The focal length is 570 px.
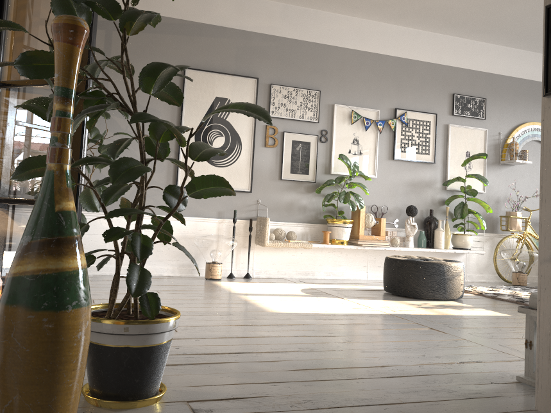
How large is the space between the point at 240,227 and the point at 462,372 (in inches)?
141

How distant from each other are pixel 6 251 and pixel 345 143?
4396 mm

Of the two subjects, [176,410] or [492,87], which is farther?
[492,87]

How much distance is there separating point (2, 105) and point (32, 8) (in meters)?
0.48

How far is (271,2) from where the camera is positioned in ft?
20.0

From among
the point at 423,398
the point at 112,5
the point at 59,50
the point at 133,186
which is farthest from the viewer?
the point at 133,186

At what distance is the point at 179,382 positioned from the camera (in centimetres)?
223

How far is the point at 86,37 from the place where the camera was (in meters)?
1.38

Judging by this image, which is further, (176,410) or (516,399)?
(516,399)

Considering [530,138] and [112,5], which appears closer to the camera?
[112,5]

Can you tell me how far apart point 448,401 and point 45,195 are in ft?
5.49

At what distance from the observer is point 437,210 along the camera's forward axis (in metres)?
6.88

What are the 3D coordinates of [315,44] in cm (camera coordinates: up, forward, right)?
(182, 628, 45)

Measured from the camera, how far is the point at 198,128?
1.96m

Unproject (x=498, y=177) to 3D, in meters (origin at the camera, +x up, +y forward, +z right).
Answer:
(0.36, 7.21, 2.81)

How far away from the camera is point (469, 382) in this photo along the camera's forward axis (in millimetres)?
2499

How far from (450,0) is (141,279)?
5.16 m

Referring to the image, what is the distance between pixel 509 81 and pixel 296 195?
10.9 feet

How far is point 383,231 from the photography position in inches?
248

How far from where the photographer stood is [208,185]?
197 centimetres

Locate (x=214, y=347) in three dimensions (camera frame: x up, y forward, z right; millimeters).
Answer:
(-691, 2834, -300)

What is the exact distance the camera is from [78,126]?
2454mm

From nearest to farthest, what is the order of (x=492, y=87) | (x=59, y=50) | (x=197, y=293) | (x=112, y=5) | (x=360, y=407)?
(x=59, y=50) → (x=112, y=5) → (x=360, y=407) → (x=197, y=293) → (x=492, y=87)
